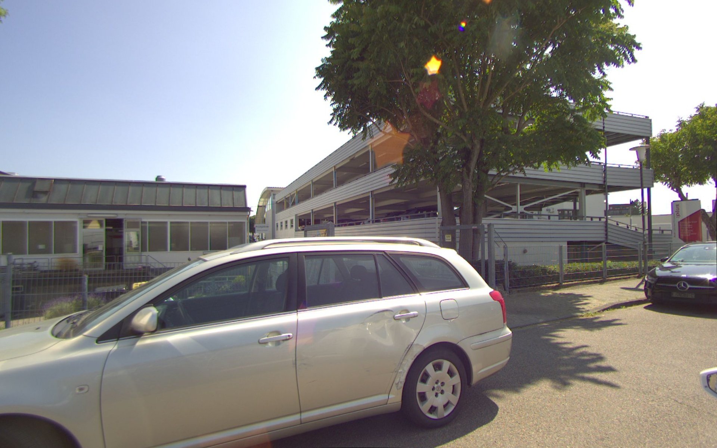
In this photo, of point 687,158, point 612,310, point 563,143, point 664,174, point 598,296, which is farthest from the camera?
point 664,174

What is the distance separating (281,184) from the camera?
66324mm

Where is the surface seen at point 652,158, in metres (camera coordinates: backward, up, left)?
(-25.29, 4.53, -20.04)

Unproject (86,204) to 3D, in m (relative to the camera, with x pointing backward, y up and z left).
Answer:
(-23.19, 1.34, 17.32)

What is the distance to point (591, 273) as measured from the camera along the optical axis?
42.2ft

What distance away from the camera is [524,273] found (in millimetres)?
10827

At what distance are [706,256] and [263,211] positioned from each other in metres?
71.7

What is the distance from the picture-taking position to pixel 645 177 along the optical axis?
888 inches

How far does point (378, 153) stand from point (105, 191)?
19.0m

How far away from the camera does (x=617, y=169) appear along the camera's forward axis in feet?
71.3

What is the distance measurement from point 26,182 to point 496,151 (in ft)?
90.5

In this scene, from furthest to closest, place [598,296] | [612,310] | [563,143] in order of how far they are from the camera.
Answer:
1. [563,143]
2. [598,296]
3. [612,310]

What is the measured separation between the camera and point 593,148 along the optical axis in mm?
10886

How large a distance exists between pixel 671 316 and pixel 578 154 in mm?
5277

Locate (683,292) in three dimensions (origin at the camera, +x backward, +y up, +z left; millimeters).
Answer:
(-7771, -1342, -6817)

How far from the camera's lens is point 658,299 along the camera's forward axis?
850 centimetres

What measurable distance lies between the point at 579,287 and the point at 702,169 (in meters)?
19.5

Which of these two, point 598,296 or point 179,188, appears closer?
point 598,296

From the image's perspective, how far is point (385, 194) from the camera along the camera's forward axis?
81.9 feet

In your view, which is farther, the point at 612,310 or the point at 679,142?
the point at 679,142

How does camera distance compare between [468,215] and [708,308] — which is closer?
[708,308]

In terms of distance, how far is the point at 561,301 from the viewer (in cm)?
818

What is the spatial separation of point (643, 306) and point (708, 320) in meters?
1.38
